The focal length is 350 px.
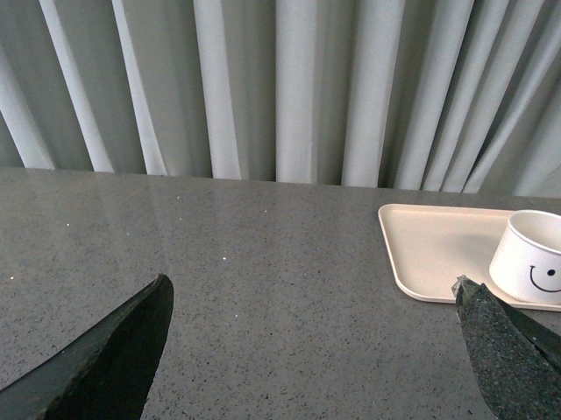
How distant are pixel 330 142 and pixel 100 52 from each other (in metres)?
0.44

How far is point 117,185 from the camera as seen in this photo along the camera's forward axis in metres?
0.69

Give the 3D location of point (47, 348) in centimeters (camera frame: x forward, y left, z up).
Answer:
(35.7, 24.0, -13.8)

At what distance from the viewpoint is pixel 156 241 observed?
527mm

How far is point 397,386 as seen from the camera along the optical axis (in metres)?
0.33

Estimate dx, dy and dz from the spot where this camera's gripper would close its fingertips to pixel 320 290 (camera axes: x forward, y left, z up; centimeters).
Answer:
(33.6, -4.2, -7.2)

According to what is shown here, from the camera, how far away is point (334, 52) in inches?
22.73

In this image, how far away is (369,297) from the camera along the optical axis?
0.43 m

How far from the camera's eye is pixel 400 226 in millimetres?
573

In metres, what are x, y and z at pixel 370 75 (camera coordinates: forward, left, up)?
(0.569, -0.148, 0.228)

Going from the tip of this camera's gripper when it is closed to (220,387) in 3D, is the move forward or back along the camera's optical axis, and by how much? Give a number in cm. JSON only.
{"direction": "forward", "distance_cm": 22.0}

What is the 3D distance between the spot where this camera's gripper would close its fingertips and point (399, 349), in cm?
30.8

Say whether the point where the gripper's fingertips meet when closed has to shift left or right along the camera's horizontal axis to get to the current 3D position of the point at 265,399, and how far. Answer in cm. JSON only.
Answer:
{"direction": "left", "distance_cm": 2.2}

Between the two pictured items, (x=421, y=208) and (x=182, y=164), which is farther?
(x=182, y=164)

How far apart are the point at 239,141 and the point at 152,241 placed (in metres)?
0.25

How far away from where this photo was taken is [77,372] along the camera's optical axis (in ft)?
0.21

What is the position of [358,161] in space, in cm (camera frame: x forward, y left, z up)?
(66.8, -14.9, 10.3)

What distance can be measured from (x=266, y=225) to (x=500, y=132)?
17.31 inches

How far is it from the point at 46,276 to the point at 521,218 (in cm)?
62.6

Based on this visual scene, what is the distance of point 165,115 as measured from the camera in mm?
641

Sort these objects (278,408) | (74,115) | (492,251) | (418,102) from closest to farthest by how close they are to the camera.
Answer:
(278,408) → (492,251) → (418,102) → (74,115)

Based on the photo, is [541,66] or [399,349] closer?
[399,349]

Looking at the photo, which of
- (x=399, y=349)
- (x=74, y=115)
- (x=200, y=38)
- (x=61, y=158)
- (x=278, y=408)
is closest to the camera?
(x=278, y=408)

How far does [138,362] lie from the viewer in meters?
0.08

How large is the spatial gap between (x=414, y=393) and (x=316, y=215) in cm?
32.9

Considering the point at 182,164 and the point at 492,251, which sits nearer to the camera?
the point at 492,251

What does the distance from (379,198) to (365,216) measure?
0.08 meters
